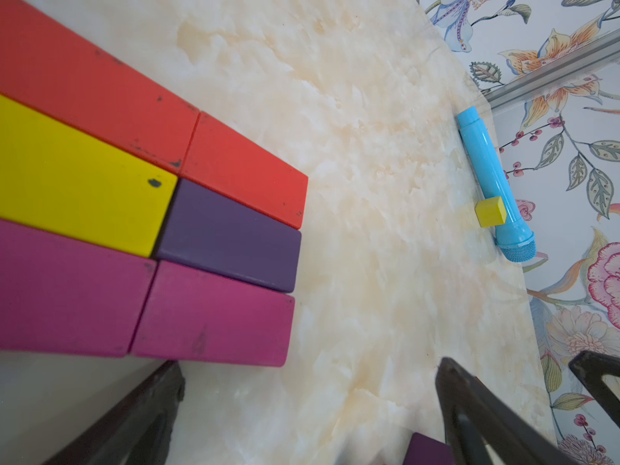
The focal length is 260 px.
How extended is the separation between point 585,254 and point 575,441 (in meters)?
0.321

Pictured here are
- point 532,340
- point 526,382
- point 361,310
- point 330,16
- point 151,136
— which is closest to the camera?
point 151,136

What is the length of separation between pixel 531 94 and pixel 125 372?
81.2cm

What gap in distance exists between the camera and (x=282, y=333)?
11.5 cm

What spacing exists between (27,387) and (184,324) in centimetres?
4.1

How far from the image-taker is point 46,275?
70 mm

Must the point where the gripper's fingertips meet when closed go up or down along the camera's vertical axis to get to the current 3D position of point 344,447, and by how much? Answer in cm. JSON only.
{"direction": "down", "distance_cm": 6.3}

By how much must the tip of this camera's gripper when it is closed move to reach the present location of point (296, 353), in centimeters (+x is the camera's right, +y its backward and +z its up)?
(-0.8, -3.9, -1.0)

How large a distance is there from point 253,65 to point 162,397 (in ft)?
0.503

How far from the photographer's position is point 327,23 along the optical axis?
0.671 ft

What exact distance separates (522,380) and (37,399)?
53.4 centimetres

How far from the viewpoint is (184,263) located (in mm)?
94

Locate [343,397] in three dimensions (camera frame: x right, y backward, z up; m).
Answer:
(0.019, -0.151, -0.089)

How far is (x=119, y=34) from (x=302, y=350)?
0.155 meters

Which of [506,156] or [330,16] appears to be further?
[506,156]

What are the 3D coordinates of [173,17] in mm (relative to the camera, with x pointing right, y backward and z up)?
(-64, -120, 95)

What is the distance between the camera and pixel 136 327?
0.272ft

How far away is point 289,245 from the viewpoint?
12.6cm

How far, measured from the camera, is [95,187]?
0.080 meters

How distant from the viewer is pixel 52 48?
0.078 meters

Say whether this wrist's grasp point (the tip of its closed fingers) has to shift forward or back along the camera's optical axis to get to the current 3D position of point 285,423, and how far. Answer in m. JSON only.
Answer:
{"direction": "forward", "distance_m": 0.029}

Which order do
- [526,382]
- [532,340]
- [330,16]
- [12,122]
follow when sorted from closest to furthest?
[12,122], [330,16], [526,382], [532,340]

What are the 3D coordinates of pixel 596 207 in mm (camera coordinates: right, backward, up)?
(544, -490, 45)

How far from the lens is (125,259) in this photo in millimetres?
82

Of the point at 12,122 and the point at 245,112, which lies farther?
the point at 245,112

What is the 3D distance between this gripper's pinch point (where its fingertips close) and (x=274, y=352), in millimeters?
21

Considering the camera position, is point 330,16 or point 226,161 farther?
point 330,16
